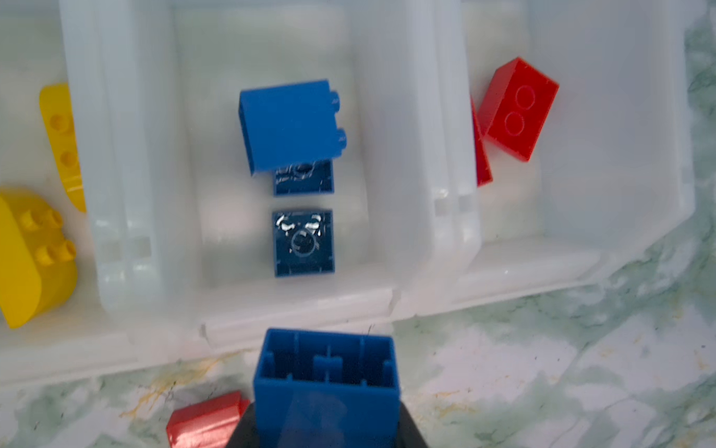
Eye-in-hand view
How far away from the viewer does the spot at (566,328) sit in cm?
25.9cm
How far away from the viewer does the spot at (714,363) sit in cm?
29.6cm
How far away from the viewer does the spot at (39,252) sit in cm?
14.3cm
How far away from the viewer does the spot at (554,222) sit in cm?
24.2cm
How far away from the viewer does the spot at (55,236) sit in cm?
15.8cm
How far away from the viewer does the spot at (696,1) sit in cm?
28.0cm
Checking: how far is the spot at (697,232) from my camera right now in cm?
28.7cm
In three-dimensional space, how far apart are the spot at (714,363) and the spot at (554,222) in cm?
18.1cm
